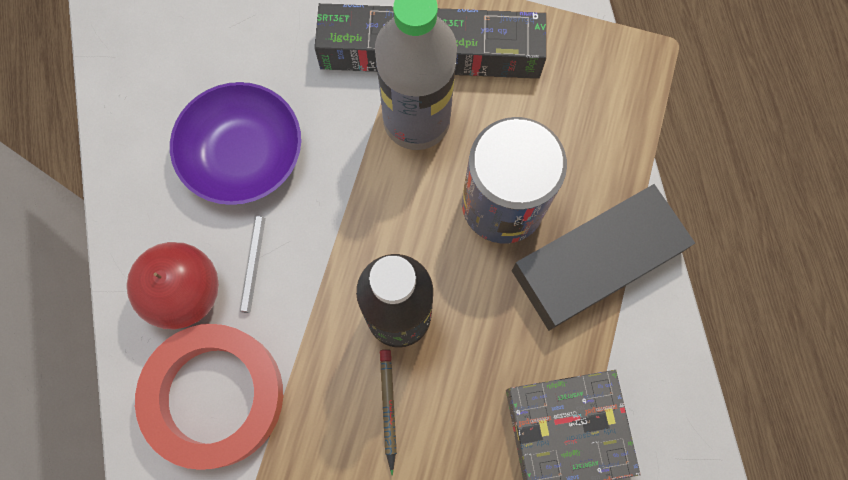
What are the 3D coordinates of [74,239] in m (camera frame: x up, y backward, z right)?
(0.001, -1.243, -0.587)

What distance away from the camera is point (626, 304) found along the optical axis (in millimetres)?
640

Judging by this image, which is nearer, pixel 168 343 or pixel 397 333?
pixel 397 333

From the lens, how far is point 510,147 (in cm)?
55.7

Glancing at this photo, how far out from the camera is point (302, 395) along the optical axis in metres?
0.617

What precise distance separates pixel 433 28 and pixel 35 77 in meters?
1.521

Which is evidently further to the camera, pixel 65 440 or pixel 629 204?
pixel 65 440

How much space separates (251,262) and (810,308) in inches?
53.94

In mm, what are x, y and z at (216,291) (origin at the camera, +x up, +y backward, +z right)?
(-42, -608, -170)

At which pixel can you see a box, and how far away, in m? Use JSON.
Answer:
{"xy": [473, 30], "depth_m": 0.660}

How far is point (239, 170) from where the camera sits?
66.5 cm

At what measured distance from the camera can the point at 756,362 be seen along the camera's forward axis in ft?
5.116

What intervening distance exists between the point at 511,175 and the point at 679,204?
120.7 cm

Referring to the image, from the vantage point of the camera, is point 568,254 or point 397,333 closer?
point 397,333

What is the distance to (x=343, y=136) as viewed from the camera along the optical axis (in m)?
0.678

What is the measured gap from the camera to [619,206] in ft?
2.054

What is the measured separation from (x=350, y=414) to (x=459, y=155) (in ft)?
0.811

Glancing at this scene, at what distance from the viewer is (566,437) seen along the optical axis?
583mm
